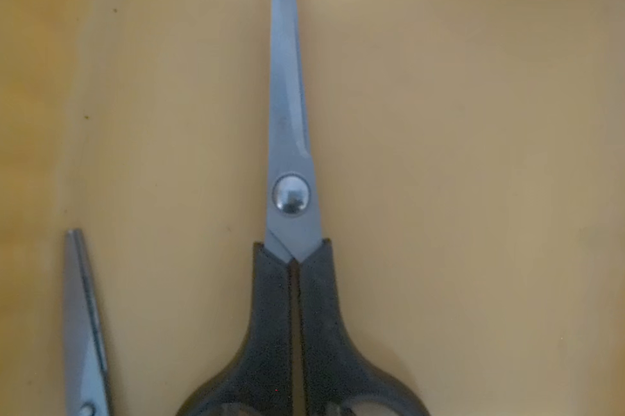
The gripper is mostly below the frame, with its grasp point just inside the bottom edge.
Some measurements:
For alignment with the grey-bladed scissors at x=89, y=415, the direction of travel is left.
